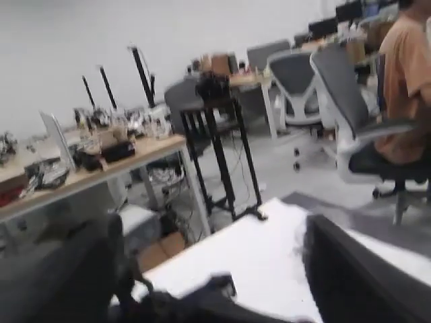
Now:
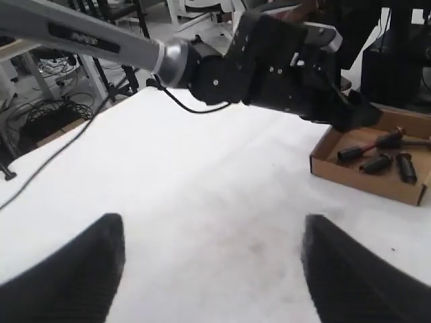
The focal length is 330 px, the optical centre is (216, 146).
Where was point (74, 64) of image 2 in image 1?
[179, 175]
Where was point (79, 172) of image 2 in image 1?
hidden
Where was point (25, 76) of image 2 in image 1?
[138, 183]
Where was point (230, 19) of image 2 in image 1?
[332, 135]
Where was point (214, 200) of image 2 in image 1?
out of view
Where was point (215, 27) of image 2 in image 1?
[315, 142]
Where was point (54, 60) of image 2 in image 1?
[164, 170]
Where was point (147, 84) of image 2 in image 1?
[247, 211]
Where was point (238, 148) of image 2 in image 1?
hidden
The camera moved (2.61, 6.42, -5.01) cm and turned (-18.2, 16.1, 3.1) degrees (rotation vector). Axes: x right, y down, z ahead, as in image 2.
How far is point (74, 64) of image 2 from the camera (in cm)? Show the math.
Same point in image 1: (179, 175)
Lens distortion: small
Without the rotation = (179, 175) rotated by (18.2, -16.1, -3.1) degrees = (75, 71)
Parallax in y = 71 - 64 = 7 px, too small to triangulate
Estimated depth ≈ 290.5 cm
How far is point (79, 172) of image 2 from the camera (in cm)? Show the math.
Same point in image 1: hidden, so can't triangulate
Estimated depth ≈ 65.4 cm
